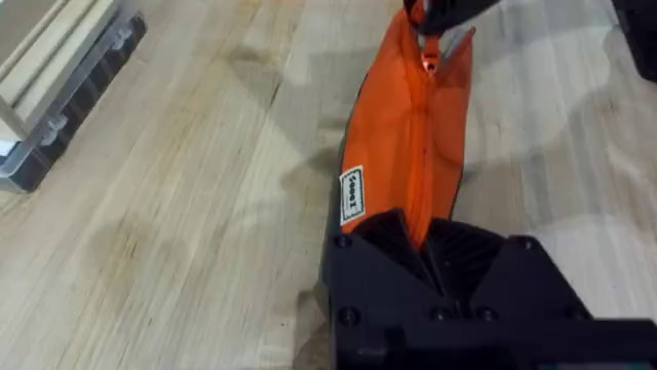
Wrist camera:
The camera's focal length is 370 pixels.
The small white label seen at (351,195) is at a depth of 213 mm.
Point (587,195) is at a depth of 321 mm.
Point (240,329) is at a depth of 239 mm.
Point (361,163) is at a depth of 214 mm.
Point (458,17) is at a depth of 208 mm.
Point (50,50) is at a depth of 274 mm.
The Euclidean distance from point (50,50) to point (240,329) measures 243 mm.
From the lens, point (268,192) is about 289 mm away.
